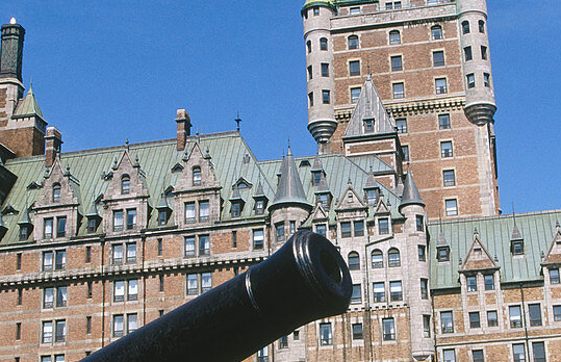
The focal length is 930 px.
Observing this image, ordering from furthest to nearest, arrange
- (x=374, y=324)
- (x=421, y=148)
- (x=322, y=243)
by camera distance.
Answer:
(x=421, y=148) → (x=374, y=324) → (x=322, y=243)

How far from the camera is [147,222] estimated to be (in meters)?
62.7

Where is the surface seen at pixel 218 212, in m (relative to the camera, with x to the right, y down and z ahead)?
(-4.03, 2.09, 61.41)

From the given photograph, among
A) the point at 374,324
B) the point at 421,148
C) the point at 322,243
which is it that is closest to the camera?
the point at 322,243

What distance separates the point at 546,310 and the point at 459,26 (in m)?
29.1

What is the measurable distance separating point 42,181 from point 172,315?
2449 inches

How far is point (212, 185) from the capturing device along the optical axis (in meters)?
62.1

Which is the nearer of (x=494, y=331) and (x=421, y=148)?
(x=494, y=331)

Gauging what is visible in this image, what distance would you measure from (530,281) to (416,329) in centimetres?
914

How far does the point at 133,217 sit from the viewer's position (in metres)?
62.9

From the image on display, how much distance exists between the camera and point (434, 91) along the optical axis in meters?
76.9

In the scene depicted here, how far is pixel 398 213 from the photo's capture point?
194 feet

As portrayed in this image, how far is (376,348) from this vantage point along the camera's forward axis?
56243mm

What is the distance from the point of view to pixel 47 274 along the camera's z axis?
205ft

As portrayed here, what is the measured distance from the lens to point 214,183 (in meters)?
62.2

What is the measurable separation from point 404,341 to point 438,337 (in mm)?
4175

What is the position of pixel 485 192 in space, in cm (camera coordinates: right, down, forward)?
(1634, 92, 7303)

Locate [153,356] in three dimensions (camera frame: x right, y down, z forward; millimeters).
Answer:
(-1066, 1482, 7929)

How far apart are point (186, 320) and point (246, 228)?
52.4 meters

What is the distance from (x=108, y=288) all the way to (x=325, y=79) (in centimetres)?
2776

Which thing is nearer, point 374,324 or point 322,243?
point 322,243

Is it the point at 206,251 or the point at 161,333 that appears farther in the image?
the point at 206,251

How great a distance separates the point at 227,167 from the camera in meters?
66.1
